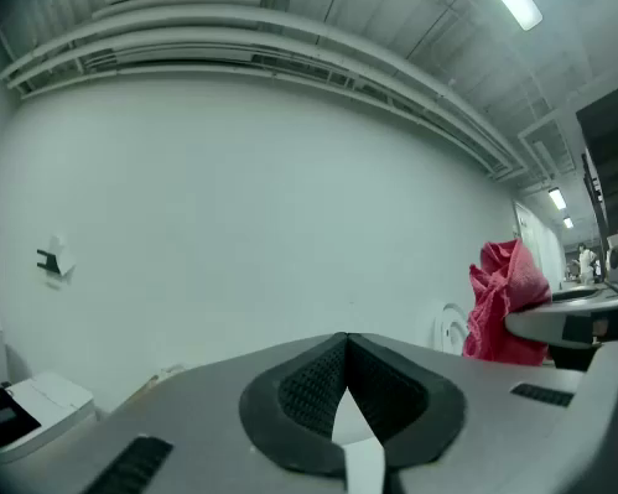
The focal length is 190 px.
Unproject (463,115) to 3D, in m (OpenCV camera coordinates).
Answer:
(1.427, -1.286, 1.172)

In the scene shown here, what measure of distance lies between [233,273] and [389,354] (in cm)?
92.6

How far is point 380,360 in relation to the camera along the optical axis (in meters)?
0.072

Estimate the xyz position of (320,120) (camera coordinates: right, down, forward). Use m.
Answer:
(0.053, -0.934, 1.226)

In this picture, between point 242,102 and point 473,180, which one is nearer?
point 242,102

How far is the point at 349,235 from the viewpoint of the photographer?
109.1 cm

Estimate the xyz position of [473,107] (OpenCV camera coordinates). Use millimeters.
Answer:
(1459, -1324, 1049)

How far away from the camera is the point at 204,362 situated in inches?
30.79

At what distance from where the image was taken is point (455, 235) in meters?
1.352

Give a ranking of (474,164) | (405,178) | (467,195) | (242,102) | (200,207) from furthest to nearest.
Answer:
(474,164) → (467,195) → (405,178) → (242,102) → (200,207)

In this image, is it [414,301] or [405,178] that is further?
[405,178]

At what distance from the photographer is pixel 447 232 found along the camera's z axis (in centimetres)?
133.1

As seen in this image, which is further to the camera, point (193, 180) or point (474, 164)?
point (474, 164)

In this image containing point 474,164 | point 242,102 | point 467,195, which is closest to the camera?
point 242,102

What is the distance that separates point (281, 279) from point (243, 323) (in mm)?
285

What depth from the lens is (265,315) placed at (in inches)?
35.39

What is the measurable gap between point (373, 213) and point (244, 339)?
104.1cm

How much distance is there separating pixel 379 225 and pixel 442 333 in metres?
0.850

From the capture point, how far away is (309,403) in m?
0.070

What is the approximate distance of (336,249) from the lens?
3.456 feet

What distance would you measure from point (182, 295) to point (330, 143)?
1.265 m

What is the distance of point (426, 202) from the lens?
133.4cm

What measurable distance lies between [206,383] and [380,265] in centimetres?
115.0
